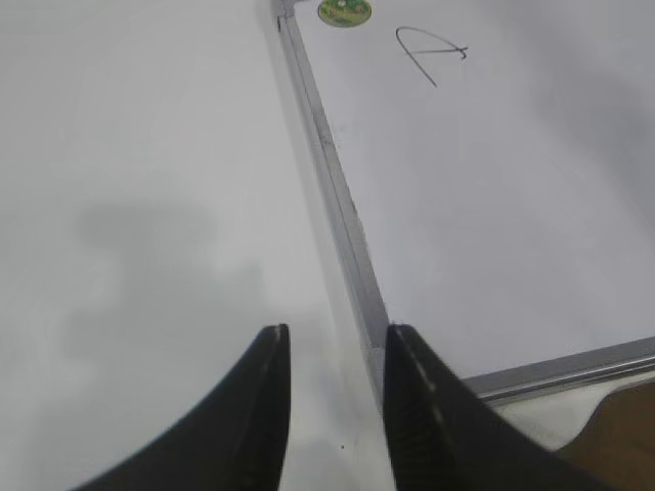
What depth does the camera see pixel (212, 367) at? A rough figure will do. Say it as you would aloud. thirteen inches
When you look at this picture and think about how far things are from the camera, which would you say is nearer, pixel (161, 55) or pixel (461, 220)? pixel (461, 220)
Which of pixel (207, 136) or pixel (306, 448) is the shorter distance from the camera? pixel (306, 448)
